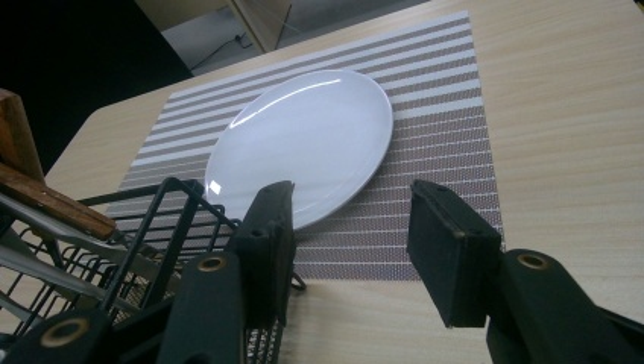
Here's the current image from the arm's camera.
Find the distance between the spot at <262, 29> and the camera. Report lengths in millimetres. 1767 mm
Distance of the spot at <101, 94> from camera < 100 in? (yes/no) Yes
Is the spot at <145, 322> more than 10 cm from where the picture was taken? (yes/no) No
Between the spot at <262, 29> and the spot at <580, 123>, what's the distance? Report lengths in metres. 1.795 m
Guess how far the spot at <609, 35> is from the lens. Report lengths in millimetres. 268 mm
